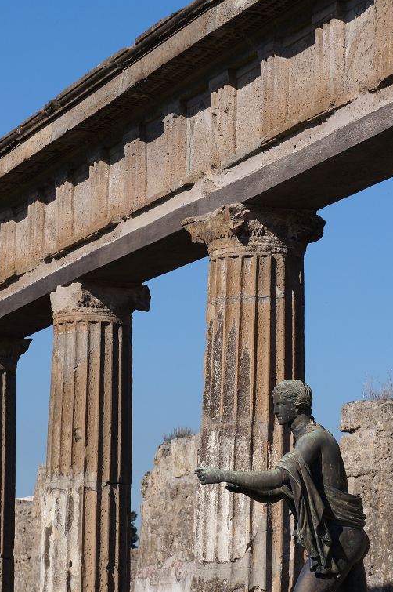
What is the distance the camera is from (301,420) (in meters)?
9.85

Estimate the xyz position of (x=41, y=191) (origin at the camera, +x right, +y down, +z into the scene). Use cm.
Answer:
(-153, -102, 1563)

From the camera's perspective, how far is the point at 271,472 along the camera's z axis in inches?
377

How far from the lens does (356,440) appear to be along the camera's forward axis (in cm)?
1624

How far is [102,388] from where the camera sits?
14712mm

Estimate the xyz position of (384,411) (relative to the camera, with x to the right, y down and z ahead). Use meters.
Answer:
(1.90, 1.16, 15.92)

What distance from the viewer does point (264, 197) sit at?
11798 mm

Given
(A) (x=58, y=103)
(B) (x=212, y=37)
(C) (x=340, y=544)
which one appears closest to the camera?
(C) (x=340, y=544)

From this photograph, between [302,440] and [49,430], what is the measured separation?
5.82 m

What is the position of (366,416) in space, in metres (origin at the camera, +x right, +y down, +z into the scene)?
(1.74, 1.23, 16.14)

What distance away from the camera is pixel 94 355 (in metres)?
14.7

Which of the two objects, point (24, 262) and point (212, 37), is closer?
point (212, 37)

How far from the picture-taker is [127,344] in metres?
15.0

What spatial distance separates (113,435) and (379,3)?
18.5 feet

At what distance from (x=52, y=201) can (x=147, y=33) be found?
3.12 m

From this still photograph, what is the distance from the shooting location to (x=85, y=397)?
14.7 metres

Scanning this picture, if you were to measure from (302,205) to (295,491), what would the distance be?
3134 mm

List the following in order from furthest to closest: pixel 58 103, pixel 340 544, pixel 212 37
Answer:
pixel 58 103 → pixel 212 37 → pixel 340 544

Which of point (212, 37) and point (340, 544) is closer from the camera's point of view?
point (340, 544)

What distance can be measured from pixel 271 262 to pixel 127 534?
12.2 feet

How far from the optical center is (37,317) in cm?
1647

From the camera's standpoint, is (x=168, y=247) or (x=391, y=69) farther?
(x=168, y=247)

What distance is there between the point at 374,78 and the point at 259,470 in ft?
9.06
